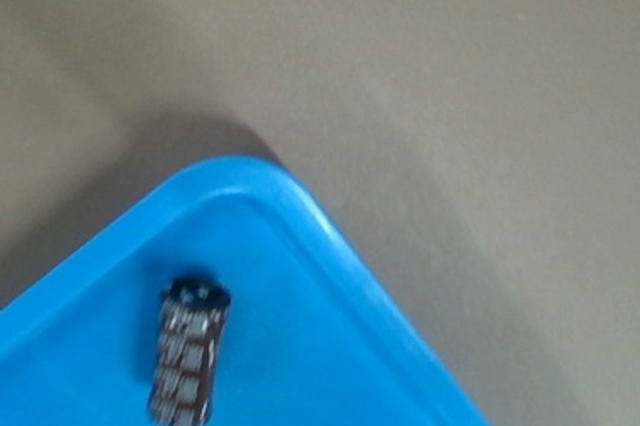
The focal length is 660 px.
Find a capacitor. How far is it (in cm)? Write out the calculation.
Position in the image: (187, 355)
Opposite edges: (158, 348), (216, 358)
Size in pixels = √((216 - 158)² + (358 - 348)²) = 59 px
Real size ≈ 2.4 cm
Distance = focal length · real size / size in pixels = 660 · 2.4 / 59 = 26.8 cm
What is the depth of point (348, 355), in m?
0.309
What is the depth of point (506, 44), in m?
0.257
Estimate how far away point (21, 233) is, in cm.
26.9
